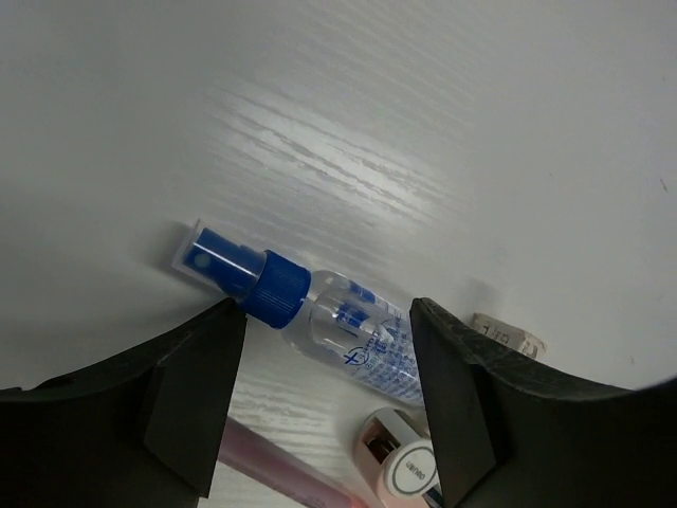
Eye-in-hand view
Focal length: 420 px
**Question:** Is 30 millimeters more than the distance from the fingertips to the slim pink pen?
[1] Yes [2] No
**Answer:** 2

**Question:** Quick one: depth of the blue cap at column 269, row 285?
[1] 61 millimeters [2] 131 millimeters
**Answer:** 2

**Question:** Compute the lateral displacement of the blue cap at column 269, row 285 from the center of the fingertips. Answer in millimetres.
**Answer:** Left: 17 millimeters

